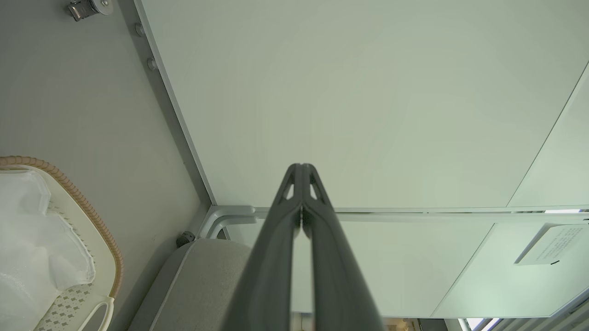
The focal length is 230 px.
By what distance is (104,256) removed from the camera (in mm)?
388

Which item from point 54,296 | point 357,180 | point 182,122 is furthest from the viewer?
point 357,180

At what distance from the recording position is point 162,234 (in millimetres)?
720

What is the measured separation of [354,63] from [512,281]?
140.3 cm

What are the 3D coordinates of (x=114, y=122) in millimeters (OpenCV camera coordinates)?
(-455, -89, 553)

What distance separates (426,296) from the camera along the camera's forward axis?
48.82 inches

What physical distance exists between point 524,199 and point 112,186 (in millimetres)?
1302

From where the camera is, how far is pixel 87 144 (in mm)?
482

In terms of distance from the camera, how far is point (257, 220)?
0.982m

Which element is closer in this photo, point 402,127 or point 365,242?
point 402,127

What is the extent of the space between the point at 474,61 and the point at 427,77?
110mm

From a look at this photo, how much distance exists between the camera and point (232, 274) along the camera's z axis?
0.614 m

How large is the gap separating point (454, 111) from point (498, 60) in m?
0.148

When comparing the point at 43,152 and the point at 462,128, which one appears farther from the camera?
the point at 462,128

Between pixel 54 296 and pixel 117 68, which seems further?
pixel 117 68

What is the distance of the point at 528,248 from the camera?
3.028ft

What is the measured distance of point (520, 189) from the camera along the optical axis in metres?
0.751

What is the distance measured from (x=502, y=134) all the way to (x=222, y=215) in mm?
1007

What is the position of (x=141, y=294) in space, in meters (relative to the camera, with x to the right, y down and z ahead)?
(-0.442, 0.396, 0.625)

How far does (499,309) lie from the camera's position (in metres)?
1.288

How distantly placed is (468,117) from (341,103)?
1.165 feet

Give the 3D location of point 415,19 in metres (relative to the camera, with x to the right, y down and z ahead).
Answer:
(0.267, -0.309, 0.491)

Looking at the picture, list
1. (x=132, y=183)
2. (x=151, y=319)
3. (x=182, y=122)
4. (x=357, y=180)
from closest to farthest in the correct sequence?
1. (x=151, y=319)
2. (x=132, y=183)
3. (x=182, y=122)
4. (x=357, y=180)
